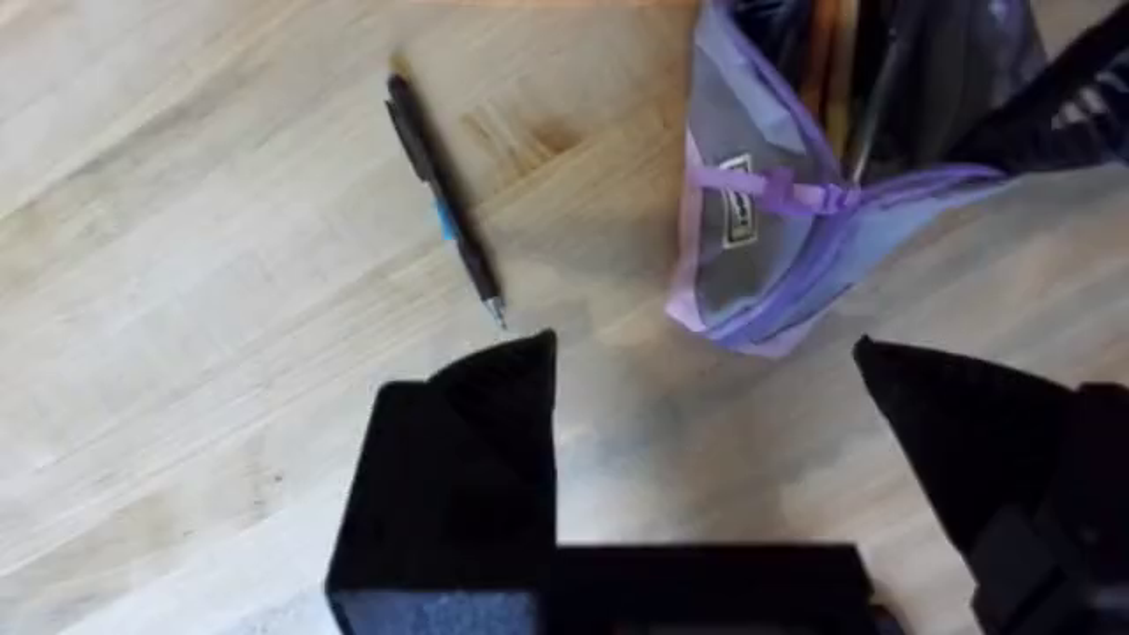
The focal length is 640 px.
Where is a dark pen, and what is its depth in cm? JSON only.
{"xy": [406, 112], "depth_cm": 34.5}
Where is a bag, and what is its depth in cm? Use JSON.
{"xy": [997, 117], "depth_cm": 24.2}
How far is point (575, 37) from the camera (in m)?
0.344
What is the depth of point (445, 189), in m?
0.352
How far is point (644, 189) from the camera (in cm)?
34.6
